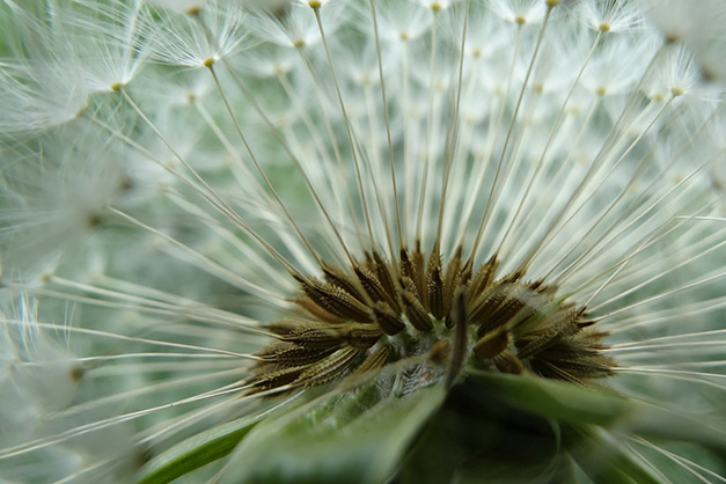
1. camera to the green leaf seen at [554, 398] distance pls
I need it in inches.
1.7in from the camera.
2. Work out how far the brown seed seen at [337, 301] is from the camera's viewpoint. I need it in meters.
The brown seed seen at [337, 301] sits about 0.051m away.
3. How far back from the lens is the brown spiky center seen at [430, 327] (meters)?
Roughly 0.050m.
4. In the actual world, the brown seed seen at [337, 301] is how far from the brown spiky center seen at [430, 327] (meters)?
Somewhere around 0.004m.
